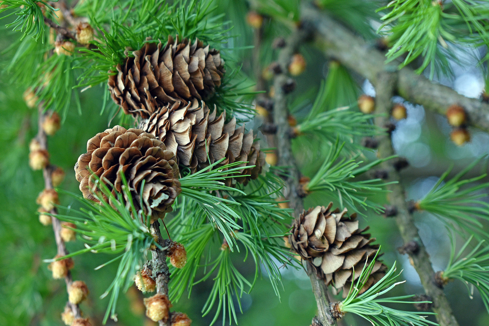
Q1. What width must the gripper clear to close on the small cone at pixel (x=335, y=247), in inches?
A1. Probably around 0.7 in.

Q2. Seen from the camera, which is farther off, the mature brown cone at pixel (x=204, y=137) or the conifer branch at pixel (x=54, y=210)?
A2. Farther: the conifer branch

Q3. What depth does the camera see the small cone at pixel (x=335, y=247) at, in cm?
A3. Maybe 11.7 cm.

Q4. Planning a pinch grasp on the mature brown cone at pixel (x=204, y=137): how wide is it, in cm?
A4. 1.6 cm

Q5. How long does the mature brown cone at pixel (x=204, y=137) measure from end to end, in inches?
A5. Probably 1.2 in.

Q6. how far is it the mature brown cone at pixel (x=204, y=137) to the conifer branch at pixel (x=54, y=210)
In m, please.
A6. About 0.065 m.

